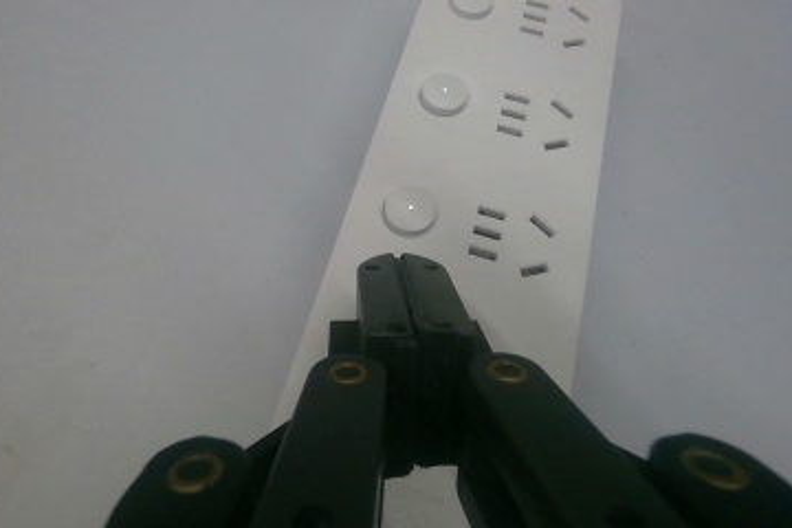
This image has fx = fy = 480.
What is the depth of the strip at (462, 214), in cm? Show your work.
Physical size: about 6.6 cm
Edge pixels: (351, 200), (593, 232)
Size in pixels = sqrt((593 - 351)^2 + (232 - 200)^2) = 244 px
Distance = focal length * physical size / size in pixels = 480 * 6.6 / 244 = 13.0 cm
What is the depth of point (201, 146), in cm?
17.1
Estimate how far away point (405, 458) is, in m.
0.08
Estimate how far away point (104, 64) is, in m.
0.18
